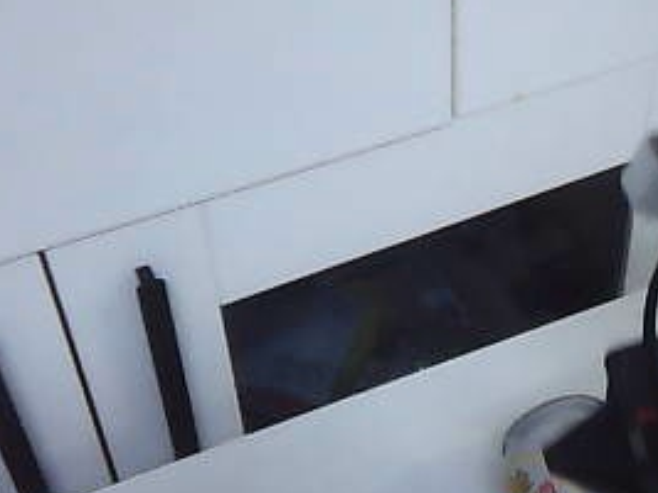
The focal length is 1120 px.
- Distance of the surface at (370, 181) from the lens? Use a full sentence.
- Judging by eye, the surface at (370, 181) is 22.0 inches from the camera.
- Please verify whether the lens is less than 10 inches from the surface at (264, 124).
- no
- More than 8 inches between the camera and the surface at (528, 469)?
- yes
